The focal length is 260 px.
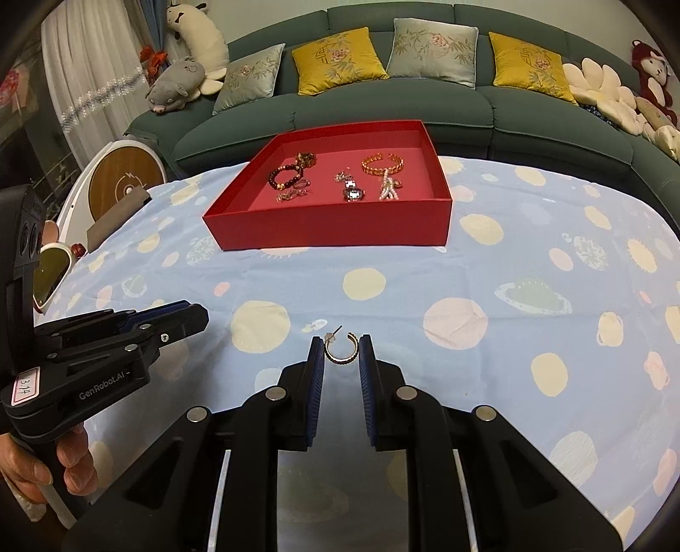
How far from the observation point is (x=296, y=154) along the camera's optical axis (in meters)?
0.380

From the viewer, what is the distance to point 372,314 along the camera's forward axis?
191 mm

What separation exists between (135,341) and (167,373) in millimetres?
115

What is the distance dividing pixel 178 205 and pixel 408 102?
752 mm

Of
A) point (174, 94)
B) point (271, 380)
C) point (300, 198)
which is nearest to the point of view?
point (271, 380)

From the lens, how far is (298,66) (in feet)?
3.258

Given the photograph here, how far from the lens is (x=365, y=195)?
0.299 metres

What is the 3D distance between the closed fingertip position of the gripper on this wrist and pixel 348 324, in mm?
60

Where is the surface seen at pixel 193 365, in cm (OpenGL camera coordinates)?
(-12.3, -7.5, -18.4)

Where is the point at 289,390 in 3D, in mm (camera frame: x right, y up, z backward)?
(-18, -40, -84)

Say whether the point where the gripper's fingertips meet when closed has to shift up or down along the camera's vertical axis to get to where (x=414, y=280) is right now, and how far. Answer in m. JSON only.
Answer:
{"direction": "up", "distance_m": 0.033}

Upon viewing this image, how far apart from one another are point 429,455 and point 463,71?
129.0 cm

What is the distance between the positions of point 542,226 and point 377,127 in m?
0.277

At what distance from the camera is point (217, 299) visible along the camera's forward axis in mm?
229

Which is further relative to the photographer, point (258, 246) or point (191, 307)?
point (258, 246)

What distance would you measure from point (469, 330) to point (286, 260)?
0.564ft

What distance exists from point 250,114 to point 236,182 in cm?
88.2

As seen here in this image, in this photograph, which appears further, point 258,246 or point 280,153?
point 280,153

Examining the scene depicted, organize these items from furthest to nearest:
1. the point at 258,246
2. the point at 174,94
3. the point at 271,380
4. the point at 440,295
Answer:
the point at 174,94 > the point at 258,246 > the point at 440,295 > the point at 271,380

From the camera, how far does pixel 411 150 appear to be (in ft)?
1.204

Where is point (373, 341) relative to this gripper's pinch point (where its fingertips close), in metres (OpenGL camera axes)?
(0.022, -0.009, -0.047)

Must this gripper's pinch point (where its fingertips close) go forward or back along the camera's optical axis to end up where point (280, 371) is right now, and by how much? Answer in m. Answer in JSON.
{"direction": "forward", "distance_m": 0.043}

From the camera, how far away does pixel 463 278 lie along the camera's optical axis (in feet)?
0.643

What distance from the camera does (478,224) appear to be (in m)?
0.234

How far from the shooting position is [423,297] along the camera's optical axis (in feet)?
0.634

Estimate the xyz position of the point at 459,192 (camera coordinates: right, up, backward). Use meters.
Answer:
(0.140, 0.098, -0.275)

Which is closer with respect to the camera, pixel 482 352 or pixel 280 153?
pixel 482 352
